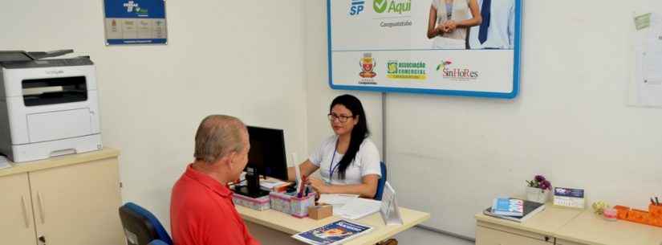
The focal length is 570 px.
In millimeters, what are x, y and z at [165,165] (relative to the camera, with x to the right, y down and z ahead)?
(-1051, 270, 3605)

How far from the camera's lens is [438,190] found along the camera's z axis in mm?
3680

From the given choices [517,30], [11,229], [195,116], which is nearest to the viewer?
[11,229]

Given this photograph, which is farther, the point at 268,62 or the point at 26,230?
the point at 268,62

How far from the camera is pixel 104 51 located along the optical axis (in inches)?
126

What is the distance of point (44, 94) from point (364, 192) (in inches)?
66.3

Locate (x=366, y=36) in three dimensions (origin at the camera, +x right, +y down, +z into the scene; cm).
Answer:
(24, -59, 388)

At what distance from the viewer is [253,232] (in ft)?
9.64

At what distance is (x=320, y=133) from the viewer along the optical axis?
4402 mm

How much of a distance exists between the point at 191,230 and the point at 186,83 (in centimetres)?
184

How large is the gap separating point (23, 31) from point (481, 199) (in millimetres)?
2729

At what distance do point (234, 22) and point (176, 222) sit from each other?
83.4 inches

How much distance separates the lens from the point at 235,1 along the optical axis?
3.87m

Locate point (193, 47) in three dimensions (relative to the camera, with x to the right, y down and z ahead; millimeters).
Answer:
(-885, -481, 3658)

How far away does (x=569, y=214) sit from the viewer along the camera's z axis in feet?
9.54

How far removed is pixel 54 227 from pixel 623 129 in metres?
2.82

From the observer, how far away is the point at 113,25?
324 centimetres

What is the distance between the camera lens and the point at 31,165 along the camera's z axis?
255 cm

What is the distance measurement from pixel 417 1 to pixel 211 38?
1365 mm

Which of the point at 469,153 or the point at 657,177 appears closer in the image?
the point at 657,177

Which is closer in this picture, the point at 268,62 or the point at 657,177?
the point at 657,177

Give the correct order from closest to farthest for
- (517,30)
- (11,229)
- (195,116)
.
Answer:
1. (11,229)
2. (517,30)
3. (195,116)

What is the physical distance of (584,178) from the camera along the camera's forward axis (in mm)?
3059
